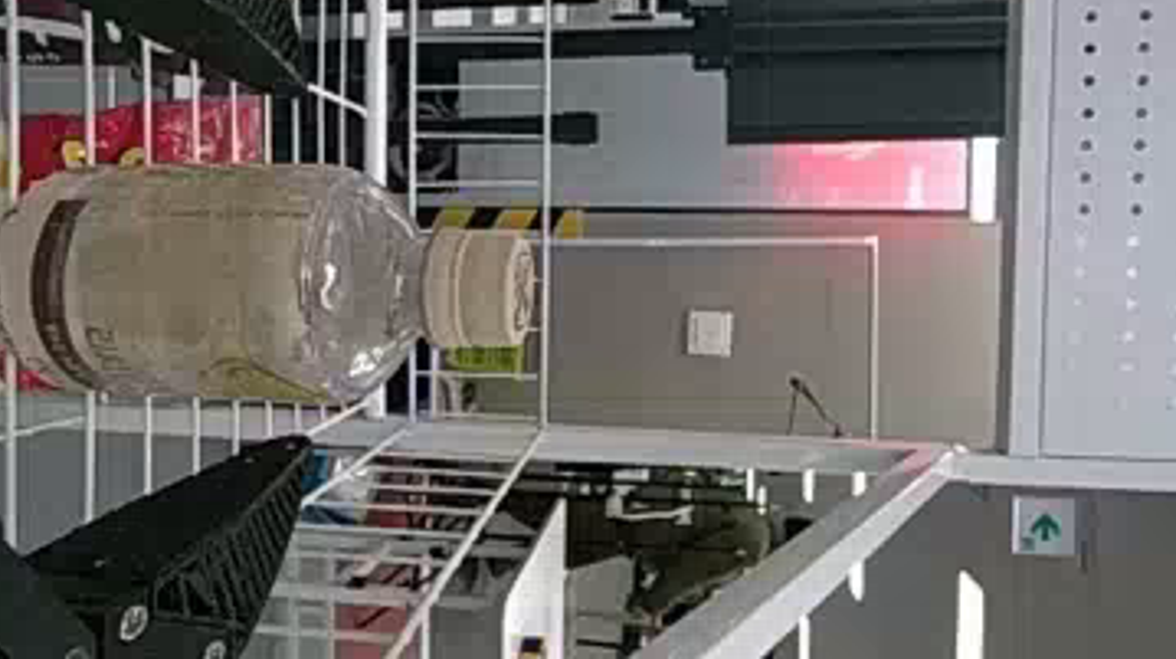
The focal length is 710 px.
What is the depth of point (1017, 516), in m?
2.821
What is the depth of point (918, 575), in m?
2.888
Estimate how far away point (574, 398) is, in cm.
207.5
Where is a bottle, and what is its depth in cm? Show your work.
Pixel: (211, 280)
Edges: (259, 396), (267, 164)
Apparent size = √((267 - 259)² + (396 - 164)²) = 232 px
Actual size ≈ 5.8 cm
Distance = focal length · actual size / apparent size = 710 · 5.8 / 232 = 17.8 cm
